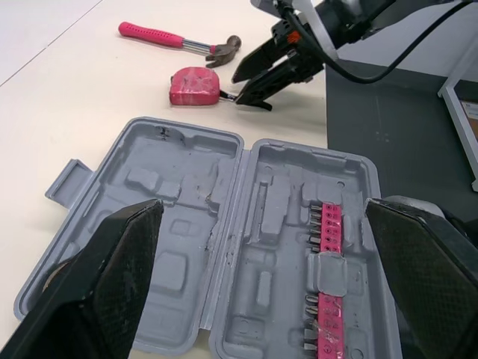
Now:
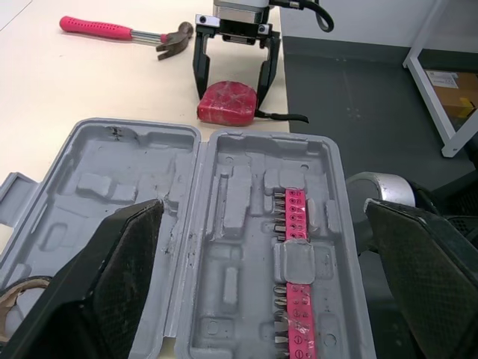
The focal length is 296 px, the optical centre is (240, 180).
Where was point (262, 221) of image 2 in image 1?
[297, 231]
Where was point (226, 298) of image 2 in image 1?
[260, 299]
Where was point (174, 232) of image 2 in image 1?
[214, 231]
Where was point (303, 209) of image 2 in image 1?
[339, 223]
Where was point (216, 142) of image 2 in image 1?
[259, 151]
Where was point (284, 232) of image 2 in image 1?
[318, 244]
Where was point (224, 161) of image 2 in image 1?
[263, 170]
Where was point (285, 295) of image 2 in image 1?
[317, 304]
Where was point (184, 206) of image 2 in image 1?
[224, 208]
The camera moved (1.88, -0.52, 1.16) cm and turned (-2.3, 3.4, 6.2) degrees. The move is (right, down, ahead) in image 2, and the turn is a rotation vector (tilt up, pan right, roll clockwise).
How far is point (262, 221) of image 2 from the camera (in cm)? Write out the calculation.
Match in image 1: (297, 231)
Lens distortion: small
Without the rotation = (297, 231) rotated by (2.3, -3.4, -6.2) degrees = (283, 213)
Disparity in x = 283 − 262 = 21 px
Pixels from centre = 283 − 240 = 43 px
Depth = (focal length × move right − pixels from centre × move ahead) / disparity = (296 × 1.88 − 43 × 1.16) / 21 = (556.48 − 49.88) / 21 = 506.6 / 21 = 24.1 cm
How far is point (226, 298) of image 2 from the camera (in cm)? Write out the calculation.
Match in image 1: (260, 299)
Lens distortion: small
Without the rotation = (260, 299) rotated by (2.3, -3.4, -6.2) degrees = (254, 283)
Disparity in x = 254 − 226 = 28 px
Pixels from centre = 254 − 240 = 14 px
Depth = (focal length × move right − pixels from centre × move ahead) / disparity = (296 × 1.88 − 14 × 1.16) / 28 = (556.48 − 16.24) / 28 = 540.24 / 28 = 19.3 cm
